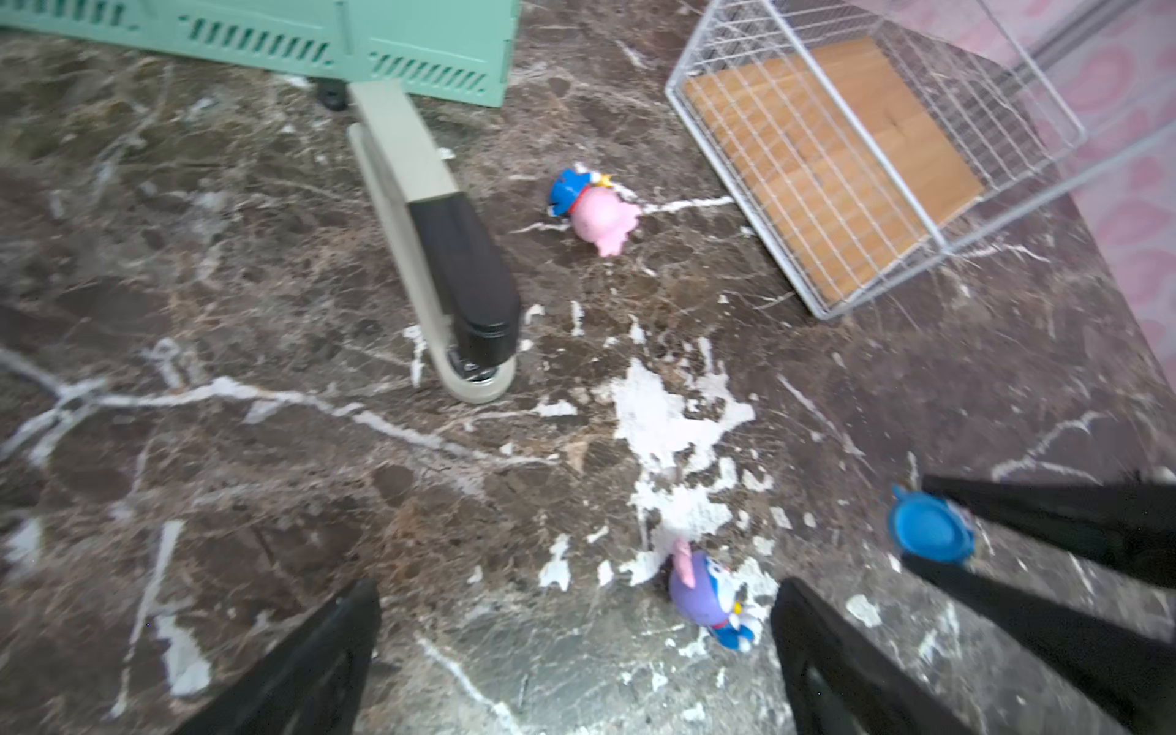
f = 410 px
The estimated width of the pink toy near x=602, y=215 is 3 cm.
